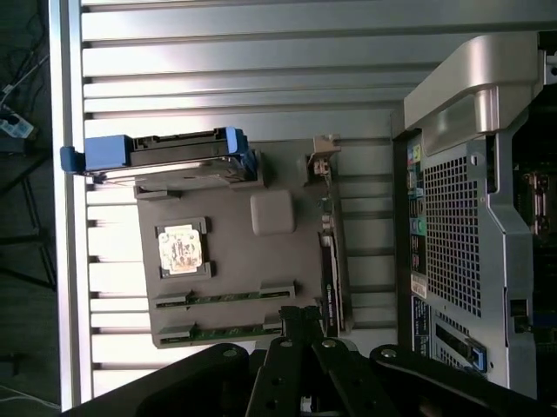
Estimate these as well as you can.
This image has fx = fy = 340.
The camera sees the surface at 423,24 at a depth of 36.8 cm.
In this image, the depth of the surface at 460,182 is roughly 24.6 cm.
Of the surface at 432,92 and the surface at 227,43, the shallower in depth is the surface at 432,92.
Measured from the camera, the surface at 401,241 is 35.1 cm away.
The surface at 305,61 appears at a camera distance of 37.2 cm.
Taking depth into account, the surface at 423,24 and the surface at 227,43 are 21.4 cm apart.
